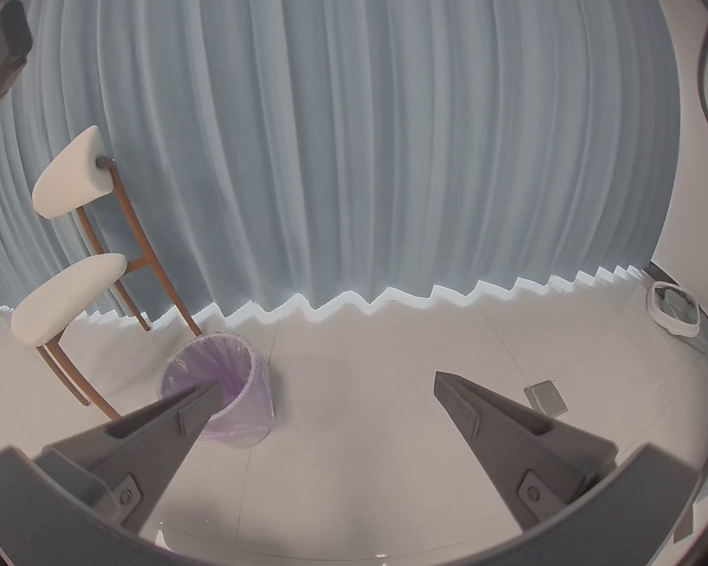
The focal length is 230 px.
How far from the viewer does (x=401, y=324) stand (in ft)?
2.787

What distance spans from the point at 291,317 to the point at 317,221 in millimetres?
385

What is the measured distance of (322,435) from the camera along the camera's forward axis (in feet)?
1.712

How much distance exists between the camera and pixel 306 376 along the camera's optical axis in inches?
26.20

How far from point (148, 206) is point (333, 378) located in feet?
2.759

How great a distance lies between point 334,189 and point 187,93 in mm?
545

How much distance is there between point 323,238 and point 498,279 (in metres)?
0.760

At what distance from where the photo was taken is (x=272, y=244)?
29.31 inches

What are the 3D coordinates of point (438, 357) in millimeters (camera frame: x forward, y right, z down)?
(727, 279, 244)

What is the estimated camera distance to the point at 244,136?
1.724 ft

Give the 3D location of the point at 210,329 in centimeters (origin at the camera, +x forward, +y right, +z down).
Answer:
(78.7, -55.2, 18.9)

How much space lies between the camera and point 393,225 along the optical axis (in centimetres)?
73.6

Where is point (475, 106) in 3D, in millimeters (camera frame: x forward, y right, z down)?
(523, 367, -502)

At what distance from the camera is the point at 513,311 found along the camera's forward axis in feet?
2.925

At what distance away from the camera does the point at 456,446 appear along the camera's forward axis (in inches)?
19.35

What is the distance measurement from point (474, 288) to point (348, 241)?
58.3cm

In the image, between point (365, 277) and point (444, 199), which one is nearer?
point (444, 199)

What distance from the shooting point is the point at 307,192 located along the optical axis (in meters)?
0.641

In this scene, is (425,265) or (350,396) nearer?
(350,396)

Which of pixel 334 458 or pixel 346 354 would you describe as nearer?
pixel 334 458

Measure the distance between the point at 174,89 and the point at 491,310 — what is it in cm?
136.5
